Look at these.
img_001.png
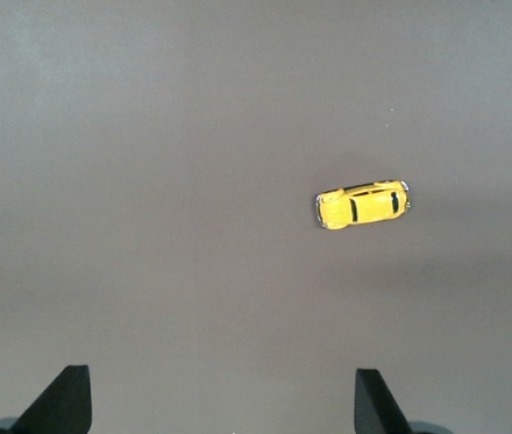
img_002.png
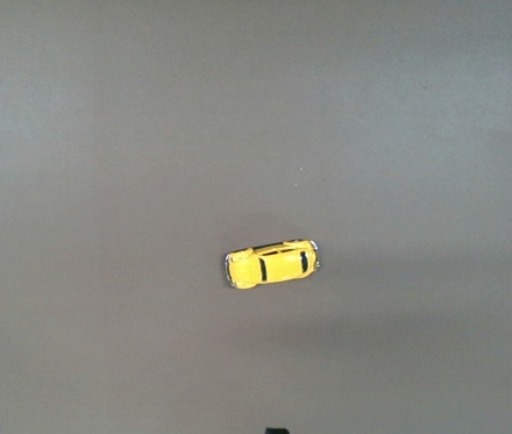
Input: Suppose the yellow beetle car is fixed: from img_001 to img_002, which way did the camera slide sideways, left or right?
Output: right
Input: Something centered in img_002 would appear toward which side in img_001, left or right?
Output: right
